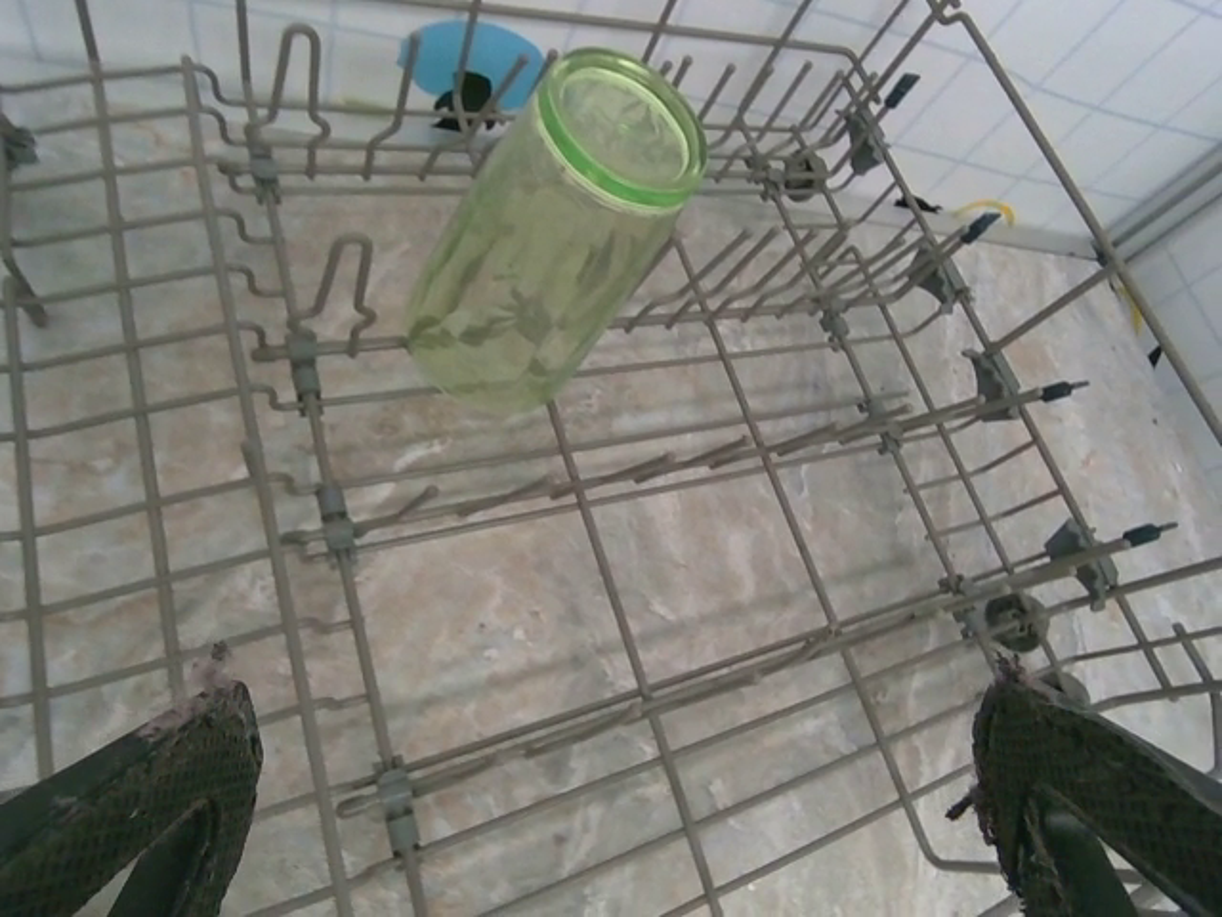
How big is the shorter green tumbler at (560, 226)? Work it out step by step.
Actual size: about 16.0 cm
Opposite edges: (456, 396), (656, 70)
Apparent size = sqrt((656 - 456)^2 + (396 - 70)^2) = 382 px
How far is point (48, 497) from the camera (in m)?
0.301
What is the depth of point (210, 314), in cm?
35.7
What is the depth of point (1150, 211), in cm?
68.2
